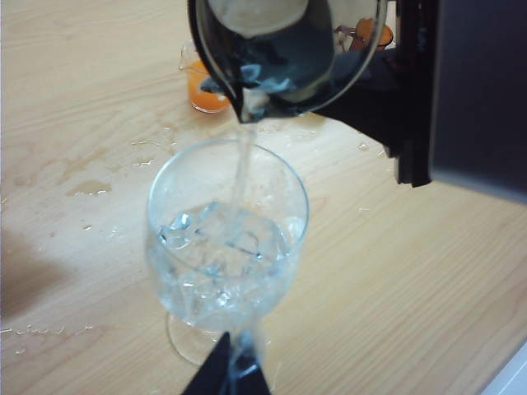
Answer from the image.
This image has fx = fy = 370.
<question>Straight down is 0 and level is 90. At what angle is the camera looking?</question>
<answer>roughly 32 deg</answer>
